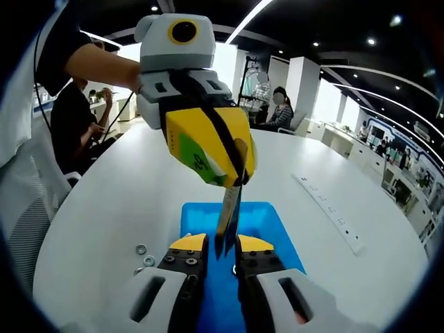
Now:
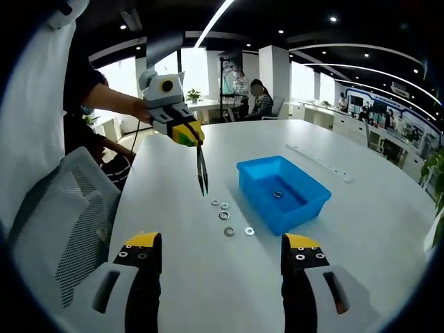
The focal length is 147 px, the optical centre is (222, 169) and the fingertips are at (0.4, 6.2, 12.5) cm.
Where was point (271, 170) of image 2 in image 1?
[249, 223]
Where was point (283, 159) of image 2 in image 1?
[271, 208]
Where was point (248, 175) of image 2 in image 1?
[186, 224]
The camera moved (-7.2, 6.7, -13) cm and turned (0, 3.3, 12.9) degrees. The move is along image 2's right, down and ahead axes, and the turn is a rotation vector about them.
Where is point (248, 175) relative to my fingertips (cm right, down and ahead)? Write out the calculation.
Match in image 1: (186, 224)
Lens distortion: small
Without the rotation = (186, 224) rotated by (0, -3.3, -12.9) degrees = (190, 232)
Shift in x = 190 − 248 = -58 px
Pixels from centre = 190 − 222 = -32 px
Depth = (focal length × move right − pixels from centre × move ahead) / shift = (147 × (-7.2) − (-32) × (-13)) / (-58) = (-1058.4 − 416) / (-58) = -1474.4 / (-58) = 25.4 cm
Right of the camera = (x − centre x) × depth / focal length = (248 − 222) × 25.4 / 147 = 4.5 cm
Down from the camera = (y − centre y) × depth / focal length = (175 − 169) × 25.4 / 147 = 1.0 cm
From the fingertips = (right, down, depth) − fingertips = (4.5, 1.0, 25.4) − (0.4, 6.2, 12.5) = (4.1, -5.2, 12.9) cm
Between the fingers? no
